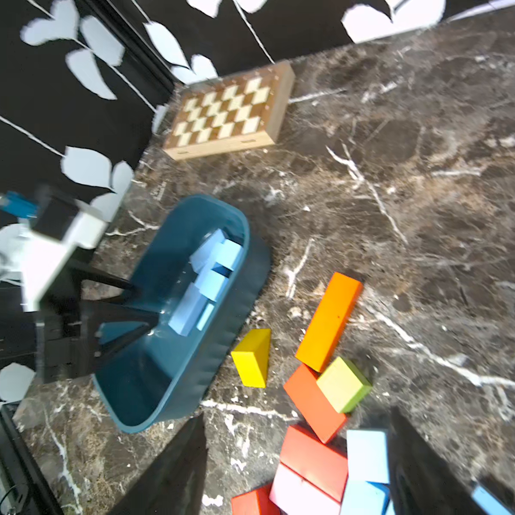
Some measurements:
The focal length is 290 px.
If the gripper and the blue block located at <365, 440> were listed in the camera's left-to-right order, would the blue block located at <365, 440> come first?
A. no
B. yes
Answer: A.
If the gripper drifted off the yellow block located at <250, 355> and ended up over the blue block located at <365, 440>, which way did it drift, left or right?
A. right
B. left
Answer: A.
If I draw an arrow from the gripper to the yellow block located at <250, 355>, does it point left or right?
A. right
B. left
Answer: B.
